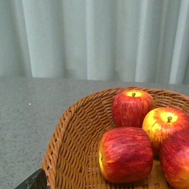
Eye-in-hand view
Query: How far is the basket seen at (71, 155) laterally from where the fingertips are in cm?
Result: Left 6.5 cm.
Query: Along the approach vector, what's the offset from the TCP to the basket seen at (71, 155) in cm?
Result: ~15.2 cm.
